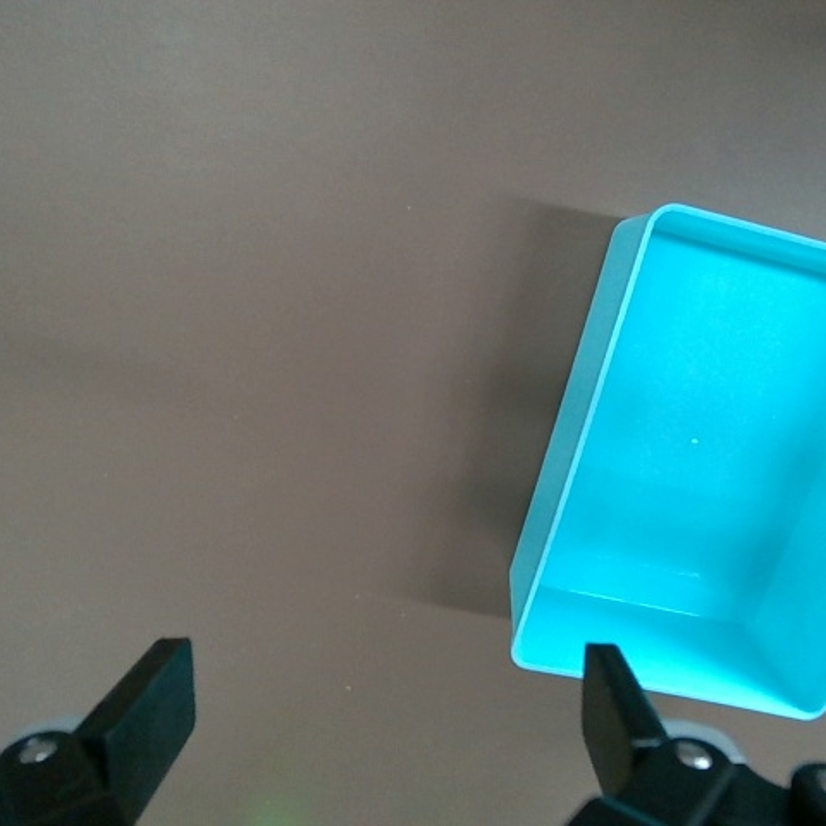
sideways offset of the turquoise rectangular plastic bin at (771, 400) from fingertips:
right by 27.4 cm
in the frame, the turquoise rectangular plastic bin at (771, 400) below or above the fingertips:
above
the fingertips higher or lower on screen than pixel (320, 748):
higher
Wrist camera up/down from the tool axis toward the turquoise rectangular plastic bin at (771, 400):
up
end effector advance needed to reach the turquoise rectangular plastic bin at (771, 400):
35.5 cm
